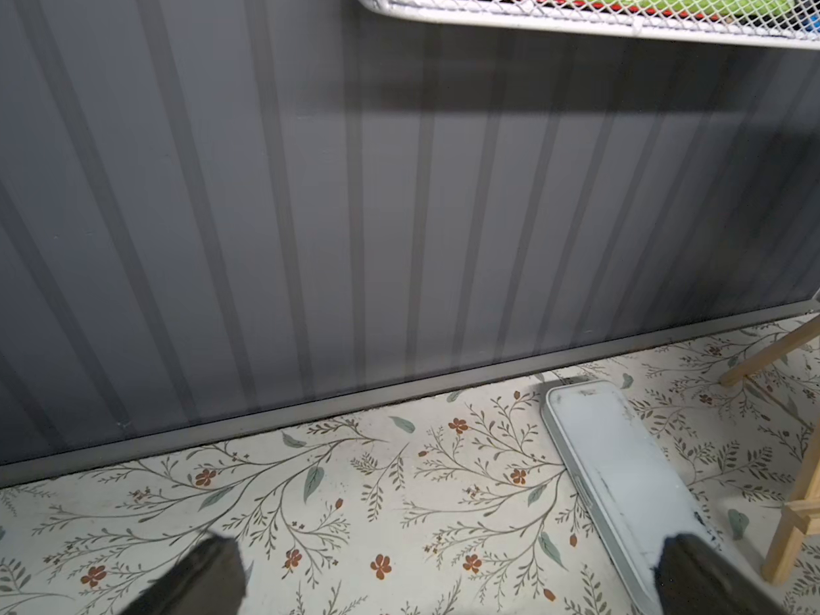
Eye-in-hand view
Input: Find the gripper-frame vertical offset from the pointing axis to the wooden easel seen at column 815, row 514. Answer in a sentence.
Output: The TCP, moving up or down in the gripper frame to center on the wooden easel seen at column 815, row 514, needs to go 19.0 centimeters down.
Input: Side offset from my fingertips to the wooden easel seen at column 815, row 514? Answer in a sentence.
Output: For the fingers to line up with the wooden easel seen at column 815, row 514, the hand should shift 27.7 centimeters to the right.
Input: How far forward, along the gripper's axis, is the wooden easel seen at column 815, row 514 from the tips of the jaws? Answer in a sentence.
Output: Moving straight along its axis, the tool tip reaches the level of the wooden easel seen at column 815, row 514 after 16.6 centimeters.
